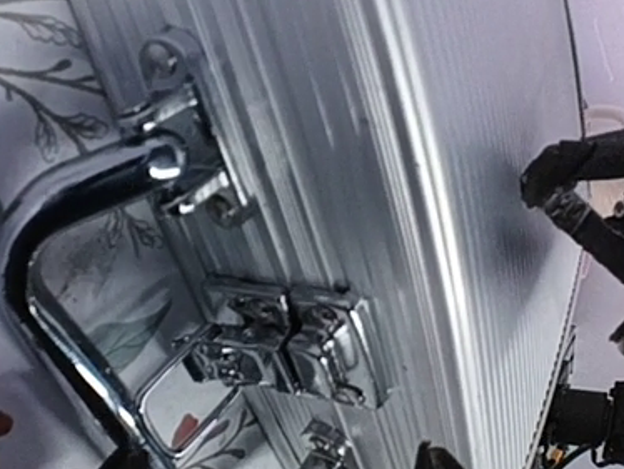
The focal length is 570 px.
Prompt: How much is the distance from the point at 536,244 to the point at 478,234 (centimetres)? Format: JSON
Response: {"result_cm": 6.2}

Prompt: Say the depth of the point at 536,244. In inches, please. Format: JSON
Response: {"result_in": 6.2}

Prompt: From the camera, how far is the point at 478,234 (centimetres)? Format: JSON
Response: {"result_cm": 10.7}

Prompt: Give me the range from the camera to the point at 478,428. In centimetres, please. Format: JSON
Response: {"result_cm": 11.2}

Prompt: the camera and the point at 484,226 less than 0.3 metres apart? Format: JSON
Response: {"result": true}

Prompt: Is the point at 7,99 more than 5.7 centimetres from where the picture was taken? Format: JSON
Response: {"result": true}

